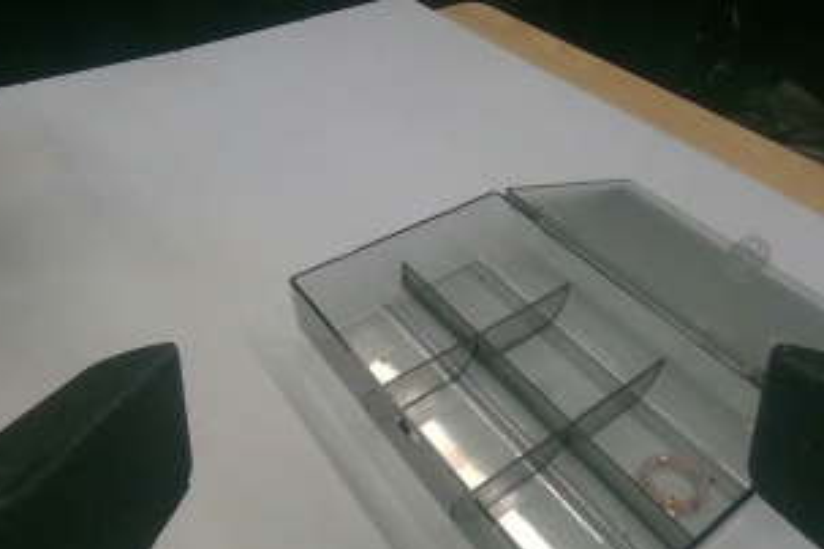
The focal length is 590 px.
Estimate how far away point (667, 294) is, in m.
0.322
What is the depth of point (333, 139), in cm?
43.0
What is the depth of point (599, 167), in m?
0.413
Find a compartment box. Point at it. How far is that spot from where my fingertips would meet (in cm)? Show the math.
Where the fingertips would meet: pixel (448, 360), depth ~ 11.2 cm
Compartment box: pixel (545, 332), depth ~ 30.2 cm
Ahead = object depth - fingertip depth = 30.2 - 11.2 = 19.0 cm
Right of the fingertips ~ 6.4 cm
Down from the fingertips ~ -0.3 cm
Total distance = sqrt(ahead**2 + right**2 + down**2) = sqrt(19.0**2 + 6.4**2 + (-0.3)**2) = 20.1 cm
